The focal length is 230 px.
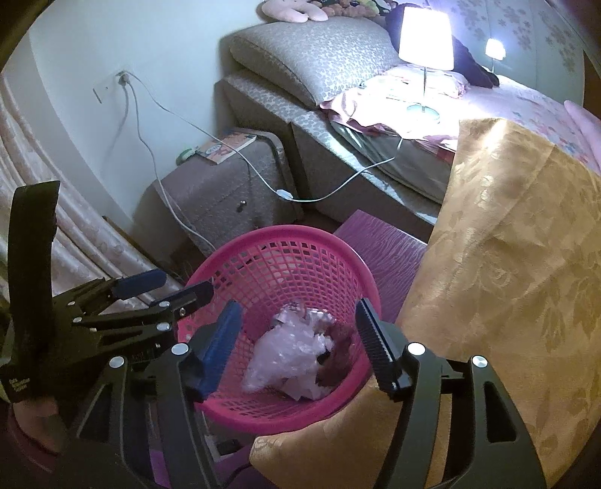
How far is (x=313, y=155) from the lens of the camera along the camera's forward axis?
2.430 feet

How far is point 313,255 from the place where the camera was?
256 millimetres

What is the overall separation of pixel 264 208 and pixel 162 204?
19.07 inches

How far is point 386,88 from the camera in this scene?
695 mm

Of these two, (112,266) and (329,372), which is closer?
(329,372)

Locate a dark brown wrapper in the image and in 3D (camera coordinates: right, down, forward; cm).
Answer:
[336,361], at (4.4, 13.0, 24.0)

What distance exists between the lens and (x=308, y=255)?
0.259 m

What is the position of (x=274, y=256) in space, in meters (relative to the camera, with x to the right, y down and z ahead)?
(-0.029, 0.011, 0.275)

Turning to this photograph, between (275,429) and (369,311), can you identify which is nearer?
(369,311)

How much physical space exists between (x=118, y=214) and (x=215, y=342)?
934mm

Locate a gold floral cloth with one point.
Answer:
[507, 263]

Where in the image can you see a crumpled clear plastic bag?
(286, 354)

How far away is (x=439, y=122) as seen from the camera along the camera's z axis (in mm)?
516

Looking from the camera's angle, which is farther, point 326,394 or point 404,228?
point 404,228

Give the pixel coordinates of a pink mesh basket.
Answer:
(278, 241)

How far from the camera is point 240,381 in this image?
0.250 m

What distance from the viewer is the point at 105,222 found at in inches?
21.79

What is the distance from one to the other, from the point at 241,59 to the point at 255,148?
0.459m

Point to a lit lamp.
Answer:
(425, 38)

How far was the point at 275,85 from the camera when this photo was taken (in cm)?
73.6

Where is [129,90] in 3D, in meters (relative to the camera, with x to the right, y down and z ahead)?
(-0.657, -0.612, 0.556)

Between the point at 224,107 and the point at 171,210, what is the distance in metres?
0.589
